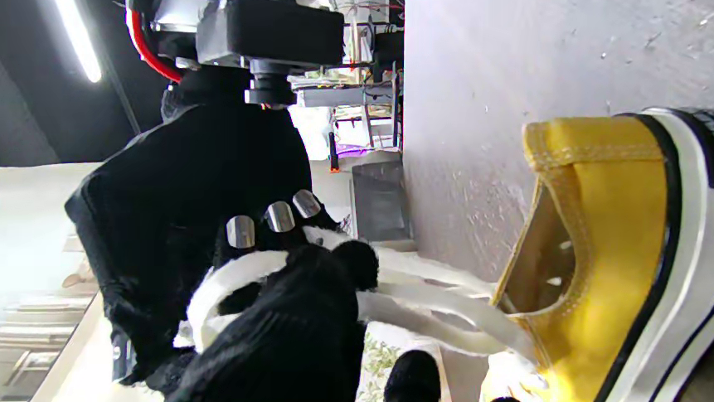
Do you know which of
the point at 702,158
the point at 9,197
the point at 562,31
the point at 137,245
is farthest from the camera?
the point at 9,197

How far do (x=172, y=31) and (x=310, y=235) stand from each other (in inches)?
3.73

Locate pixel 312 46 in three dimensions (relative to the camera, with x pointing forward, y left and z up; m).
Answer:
(0.149, 0.014, 0.049)

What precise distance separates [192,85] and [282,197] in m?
0.055

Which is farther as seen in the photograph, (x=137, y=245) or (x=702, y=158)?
(x=137, y=245)

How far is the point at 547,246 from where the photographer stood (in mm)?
144

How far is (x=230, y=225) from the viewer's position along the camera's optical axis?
6.92 inches

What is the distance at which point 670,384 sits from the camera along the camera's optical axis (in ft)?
0.435

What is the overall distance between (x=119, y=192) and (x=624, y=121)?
6.14 inches

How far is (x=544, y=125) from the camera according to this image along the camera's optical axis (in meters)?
0.122

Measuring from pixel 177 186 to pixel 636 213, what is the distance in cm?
14.9

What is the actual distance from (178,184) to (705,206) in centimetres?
16.4

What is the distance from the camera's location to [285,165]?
20.0 centimetres

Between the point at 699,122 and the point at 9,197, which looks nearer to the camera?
the point at 699,122

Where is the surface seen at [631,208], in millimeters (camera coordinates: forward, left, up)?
(112, -71, -2)

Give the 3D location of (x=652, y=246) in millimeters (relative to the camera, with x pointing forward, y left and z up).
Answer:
(112, -77, -12)

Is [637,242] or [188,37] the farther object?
[188,37]

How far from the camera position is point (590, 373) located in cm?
13.4

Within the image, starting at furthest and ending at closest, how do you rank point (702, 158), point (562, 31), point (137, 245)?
point (562, 31)
point (137, 245)
point (702, 158)

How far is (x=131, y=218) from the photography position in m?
0.156

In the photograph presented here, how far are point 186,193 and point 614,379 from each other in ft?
0.518

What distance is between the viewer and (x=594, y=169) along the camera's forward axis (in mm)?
113

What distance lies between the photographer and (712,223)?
10.5 centimetres
